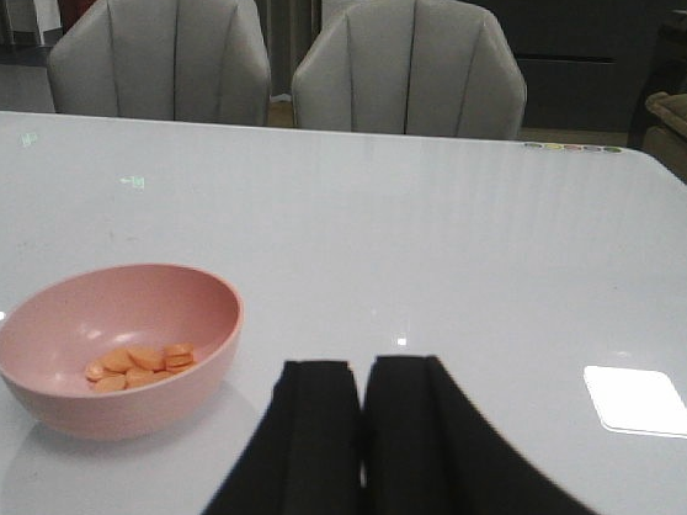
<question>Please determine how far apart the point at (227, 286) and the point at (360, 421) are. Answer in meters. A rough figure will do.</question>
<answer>0.30</answer>
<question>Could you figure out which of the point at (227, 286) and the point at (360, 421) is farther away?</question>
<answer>point at (227, 286)</answer>
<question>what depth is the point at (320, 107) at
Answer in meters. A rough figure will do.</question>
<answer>1.25</answer>
